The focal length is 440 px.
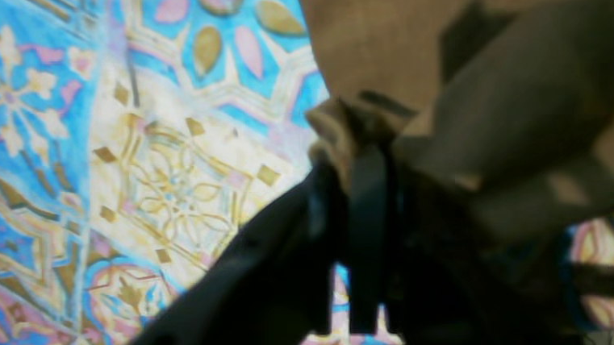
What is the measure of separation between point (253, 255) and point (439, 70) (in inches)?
3.08

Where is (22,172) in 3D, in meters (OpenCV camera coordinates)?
(-0.137, 0.001, 0.232)

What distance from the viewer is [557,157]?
0.114 m

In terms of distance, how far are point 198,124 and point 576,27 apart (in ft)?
0.435

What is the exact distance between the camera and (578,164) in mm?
114

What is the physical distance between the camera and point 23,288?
0.902ft

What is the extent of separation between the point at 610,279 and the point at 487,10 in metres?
0.096

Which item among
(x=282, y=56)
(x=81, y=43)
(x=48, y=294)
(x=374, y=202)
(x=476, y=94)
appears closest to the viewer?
(x=374, y=202)

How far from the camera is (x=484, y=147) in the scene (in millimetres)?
115

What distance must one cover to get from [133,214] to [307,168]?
0.312 feet

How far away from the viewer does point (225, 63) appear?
16.3 cm

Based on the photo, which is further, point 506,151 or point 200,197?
point 200,197

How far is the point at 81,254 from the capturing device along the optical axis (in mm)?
240

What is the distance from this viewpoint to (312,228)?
0.092 metres

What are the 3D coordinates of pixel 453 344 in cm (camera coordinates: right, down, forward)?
(2.5, 2.9, 7.0)

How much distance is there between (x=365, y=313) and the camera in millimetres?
92

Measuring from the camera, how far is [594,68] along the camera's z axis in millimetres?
103

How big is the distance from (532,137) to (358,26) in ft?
0.192

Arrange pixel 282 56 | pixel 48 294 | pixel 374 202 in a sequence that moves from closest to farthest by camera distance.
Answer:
pixel 374 202
pixel 282 56
pixel 48 294

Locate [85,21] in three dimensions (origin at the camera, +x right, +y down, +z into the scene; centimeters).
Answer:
(-8.2, -5.7, 18.1)

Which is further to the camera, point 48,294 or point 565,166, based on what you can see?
point 48,294

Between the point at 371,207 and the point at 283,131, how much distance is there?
0.082 m

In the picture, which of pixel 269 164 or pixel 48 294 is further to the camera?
pixel 48 294
